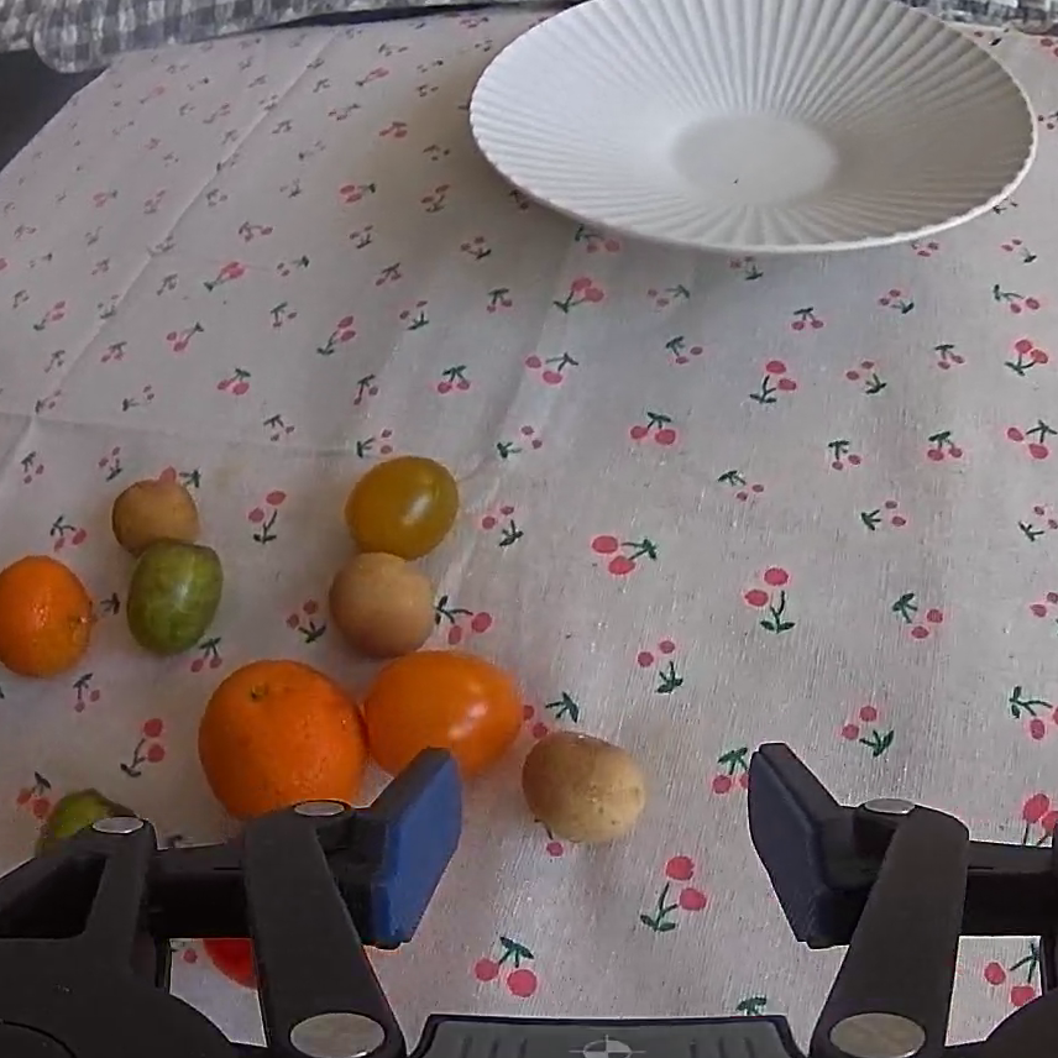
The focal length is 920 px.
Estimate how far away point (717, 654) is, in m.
0.233
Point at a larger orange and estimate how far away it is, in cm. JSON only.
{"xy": [283, 736], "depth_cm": 19.7}
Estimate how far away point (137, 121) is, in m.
0.438
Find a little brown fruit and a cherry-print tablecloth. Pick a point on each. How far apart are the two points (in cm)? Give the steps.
Little brown fruit: pixel (582, 787), depth ≈ 19.8 cm
Cherry-print tablecloth: pixel (855, 456), depth ≈ 26.4 cm
Gap in the image plane ≈ 11.1 cm
Depth gap = 26.4 - 19.8 = 6.6 cm
Distance = √(gap in the image plane² + depth gap²) = √(11.1² + 6.6²) = 12.9 cm
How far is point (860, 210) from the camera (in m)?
0.302
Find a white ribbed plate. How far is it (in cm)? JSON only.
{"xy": [750, 116], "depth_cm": 35.9}
